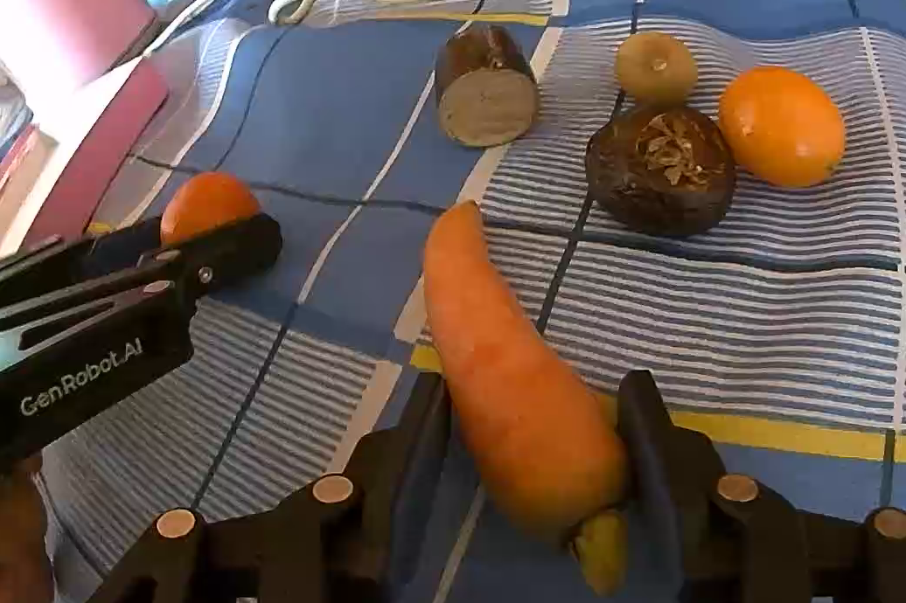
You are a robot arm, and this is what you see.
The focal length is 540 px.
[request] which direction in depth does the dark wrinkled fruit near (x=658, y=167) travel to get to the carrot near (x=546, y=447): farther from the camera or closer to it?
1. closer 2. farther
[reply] 1
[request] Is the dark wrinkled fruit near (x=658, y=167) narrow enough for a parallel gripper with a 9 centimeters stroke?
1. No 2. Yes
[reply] 2
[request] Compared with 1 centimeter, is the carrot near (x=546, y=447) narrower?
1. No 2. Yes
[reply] 1
